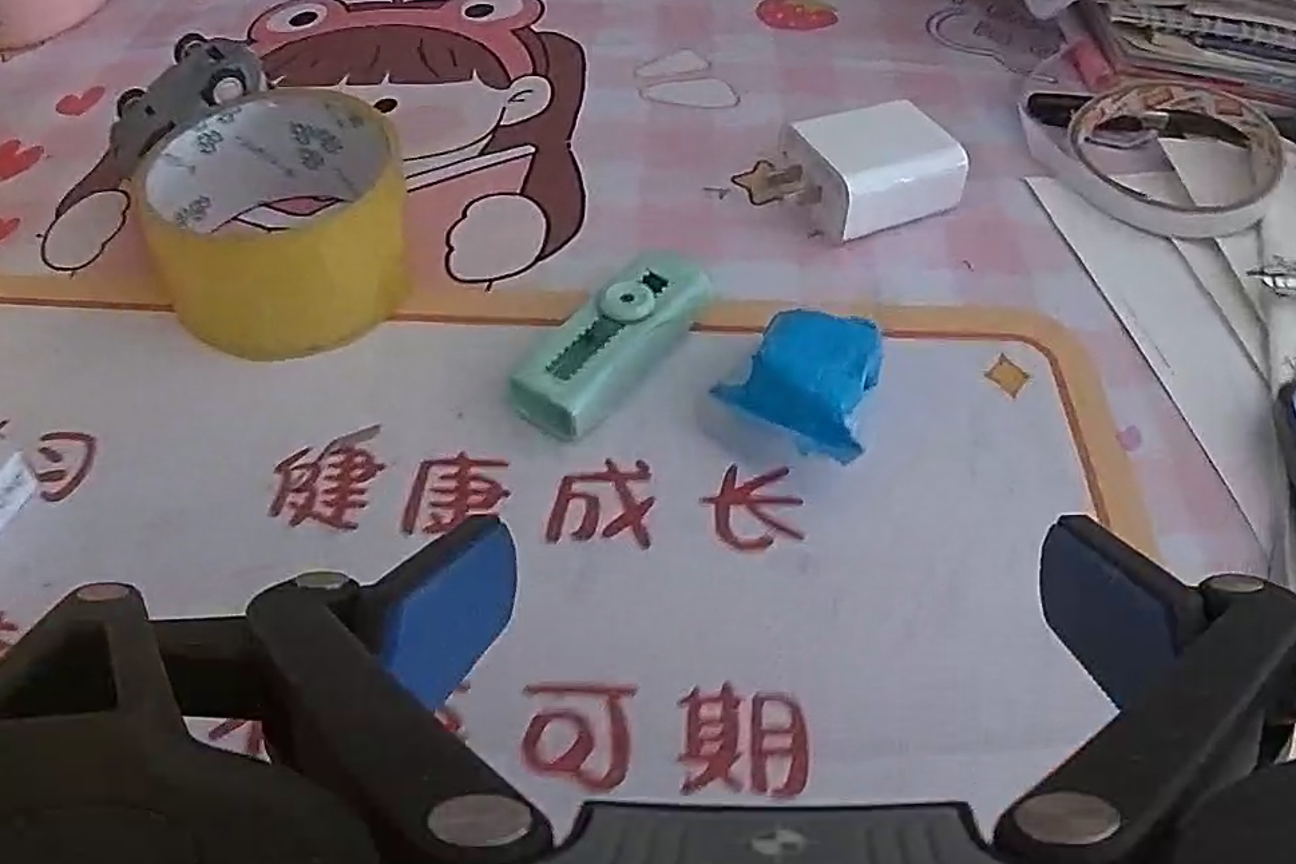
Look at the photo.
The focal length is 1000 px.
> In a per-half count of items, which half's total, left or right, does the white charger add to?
right
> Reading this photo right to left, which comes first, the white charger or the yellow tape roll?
the white charger
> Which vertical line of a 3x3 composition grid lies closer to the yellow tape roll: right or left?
left
